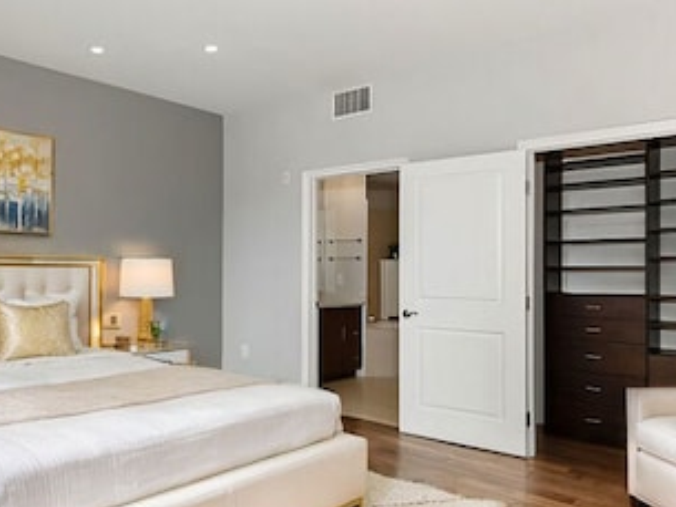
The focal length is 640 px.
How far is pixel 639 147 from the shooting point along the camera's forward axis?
5.17 m

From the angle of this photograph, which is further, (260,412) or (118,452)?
(260,412)

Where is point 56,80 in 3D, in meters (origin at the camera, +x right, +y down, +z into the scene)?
(-2.22, -1.37, 4.75)

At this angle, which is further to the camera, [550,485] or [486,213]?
[486,213]

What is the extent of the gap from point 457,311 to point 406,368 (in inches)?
23.8

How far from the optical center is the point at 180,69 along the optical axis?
4.89 metres

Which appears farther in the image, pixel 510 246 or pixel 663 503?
pixel 510 246

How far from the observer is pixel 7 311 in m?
3.74

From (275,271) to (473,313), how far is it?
1.87m

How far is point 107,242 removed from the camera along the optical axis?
16.8 feet

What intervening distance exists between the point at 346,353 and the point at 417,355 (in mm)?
2545

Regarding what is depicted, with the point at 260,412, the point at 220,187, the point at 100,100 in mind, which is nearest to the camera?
the point at 260,412

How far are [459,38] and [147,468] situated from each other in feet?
11.6

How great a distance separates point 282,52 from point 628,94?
221 cm

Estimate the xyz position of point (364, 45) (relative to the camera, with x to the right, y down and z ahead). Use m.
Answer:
(0.15, -1.44, 4.58)

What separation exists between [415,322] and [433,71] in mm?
1893

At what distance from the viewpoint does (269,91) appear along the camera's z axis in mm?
5606

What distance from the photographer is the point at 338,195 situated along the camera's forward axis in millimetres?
7584

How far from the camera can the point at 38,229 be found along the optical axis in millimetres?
4555

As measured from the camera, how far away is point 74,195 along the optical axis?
4858 millimetres

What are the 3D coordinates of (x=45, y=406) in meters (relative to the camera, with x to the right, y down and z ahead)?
(-1.22, 0.64, 2.50)

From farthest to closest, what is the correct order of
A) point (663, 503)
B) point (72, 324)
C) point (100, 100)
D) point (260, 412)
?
point (100, 100) > point (72, 324) > point (663, 503) > point (260, 412)

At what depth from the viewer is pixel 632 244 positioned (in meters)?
5.22
